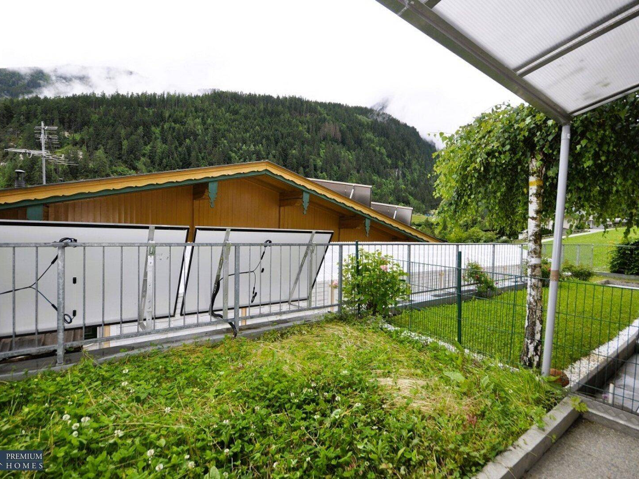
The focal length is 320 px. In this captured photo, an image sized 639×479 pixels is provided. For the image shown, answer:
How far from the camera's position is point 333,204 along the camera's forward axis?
26.3 ft

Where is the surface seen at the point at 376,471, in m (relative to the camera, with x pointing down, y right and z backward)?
(1.63, 0.40, -2.29)

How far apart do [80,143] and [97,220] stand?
66.6 meters

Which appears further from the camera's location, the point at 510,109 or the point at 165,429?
the point at 510,109

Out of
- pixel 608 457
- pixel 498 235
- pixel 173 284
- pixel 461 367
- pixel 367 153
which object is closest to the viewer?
pixel 608 457

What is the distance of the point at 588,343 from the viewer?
542 centimetres

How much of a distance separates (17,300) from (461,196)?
6.46 metres

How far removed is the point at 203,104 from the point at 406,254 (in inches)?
2911

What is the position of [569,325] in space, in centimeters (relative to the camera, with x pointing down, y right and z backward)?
(172, 501, -659)

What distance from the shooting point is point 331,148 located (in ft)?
225

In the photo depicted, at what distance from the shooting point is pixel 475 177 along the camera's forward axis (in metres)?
4.84

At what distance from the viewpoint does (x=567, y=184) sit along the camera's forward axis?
422cm

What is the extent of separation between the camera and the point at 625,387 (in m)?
4.21

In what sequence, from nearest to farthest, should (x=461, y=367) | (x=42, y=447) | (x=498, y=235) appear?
1. (x=42, y=447)
2. (x=461, y=367)
3. (x=498, y=235)

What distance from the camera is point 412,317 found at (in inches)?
249

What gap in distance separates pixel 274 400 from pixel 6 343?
4054 mm

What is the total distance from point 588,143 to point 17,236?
269 inches

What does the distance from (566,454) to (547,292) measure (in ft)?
26.6

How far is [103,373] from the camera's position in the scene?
341 centimetres

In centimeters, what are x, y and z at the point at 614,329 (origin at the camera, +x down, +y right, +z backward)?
(175, 571, -638)

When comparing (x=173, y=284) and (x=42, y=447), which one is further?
(x=173, y=284)

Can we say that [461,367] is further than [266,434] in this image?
Yes

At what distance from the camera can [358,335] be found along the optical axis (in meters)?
4.95
